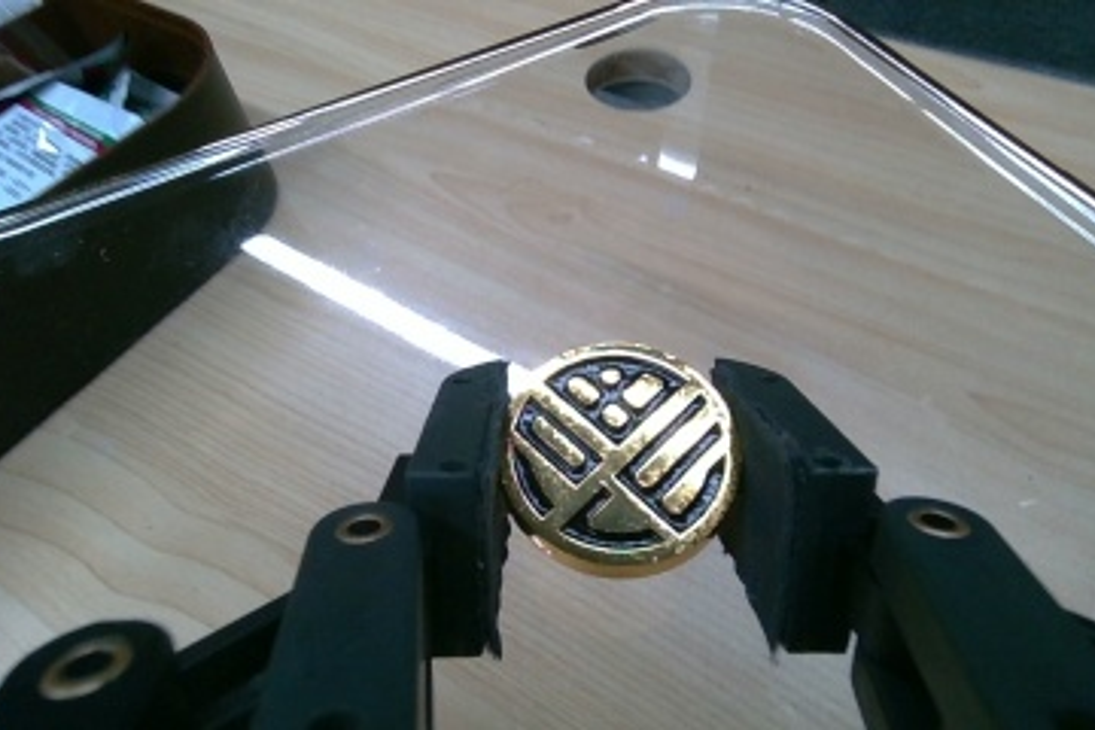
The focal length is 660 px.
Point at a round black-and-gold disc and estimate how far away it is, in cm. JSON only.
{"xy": [618, 454], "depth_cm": 8.8}
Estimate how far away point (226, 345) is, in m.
0.237
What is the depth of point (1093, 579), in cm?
17.9
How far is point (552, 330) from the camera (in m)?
0.233
